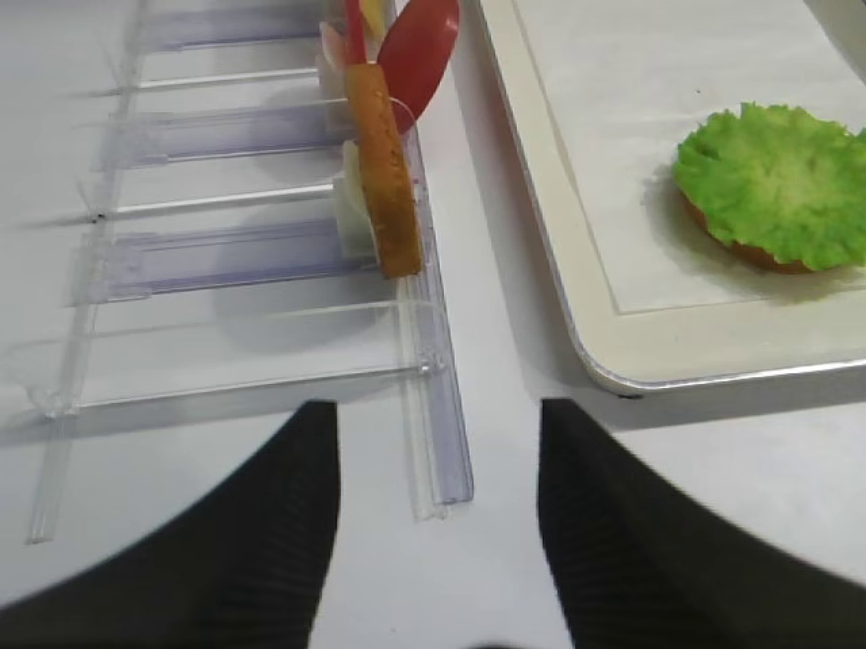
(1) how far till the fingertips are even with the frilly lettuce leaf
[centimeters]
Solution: 24.6 cm
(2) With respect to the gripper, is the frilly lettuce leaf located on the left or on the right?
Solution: right
